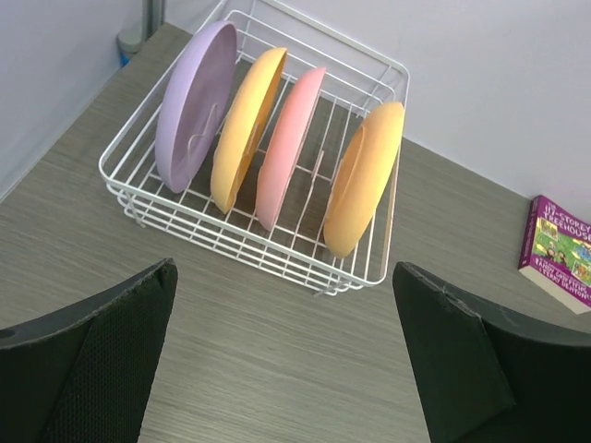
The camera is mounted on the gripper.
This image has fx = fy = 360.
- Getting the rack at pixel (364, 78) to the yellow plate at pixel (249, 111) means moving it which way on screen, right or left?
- Left.
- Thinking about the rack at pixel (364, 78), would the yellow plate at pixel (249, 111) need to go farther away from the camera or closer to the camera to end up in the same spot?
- Farther.
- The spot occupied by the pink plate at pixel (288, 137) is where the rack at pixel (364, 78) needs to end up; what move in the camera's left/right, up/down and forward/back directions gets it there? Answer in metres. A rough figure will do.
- Left: 0.12 m, down: 0.16 m and back: 0.27 m.
